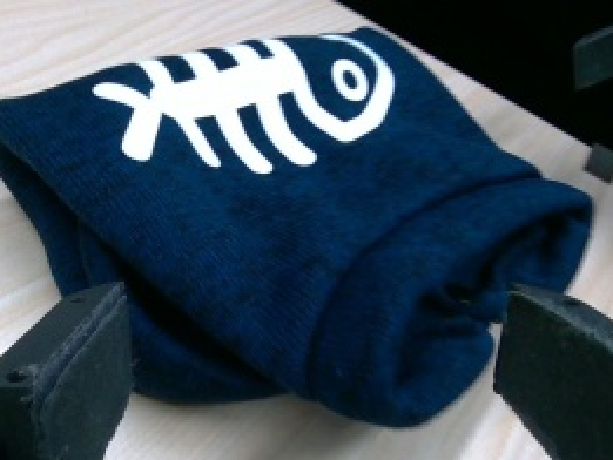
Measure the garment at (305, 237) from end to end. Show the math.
True size ≈ 20.2 cm
Opposite edges: (58, 283), (573, 188)
Size in pixels = √((573 − 58)² + (283 − 188)²) = 524 px
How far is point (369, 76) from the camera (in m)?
0.238
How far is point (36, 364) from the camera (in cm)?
6.8
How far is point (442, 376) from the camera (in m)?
0.144
